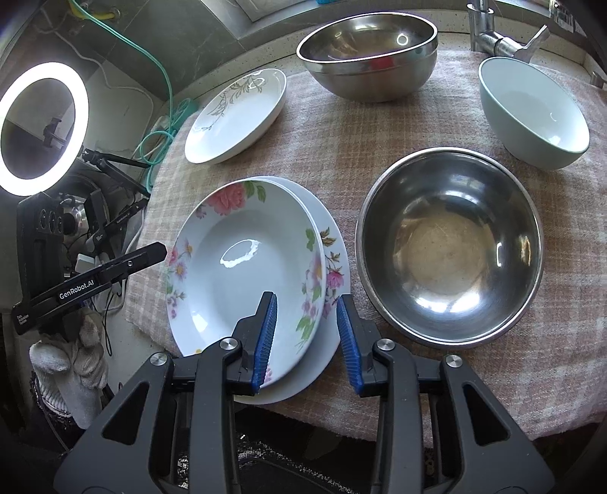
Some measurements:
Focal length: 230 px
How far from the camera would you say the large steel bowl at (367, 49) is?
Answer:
~19.0 cm
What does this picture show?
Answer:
A black gripper with blue fingertips reaches toward plates and bowls laid out on a checked cloth, with a tap, a lit ring light and other equipment around them.
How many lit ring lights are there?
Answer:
One
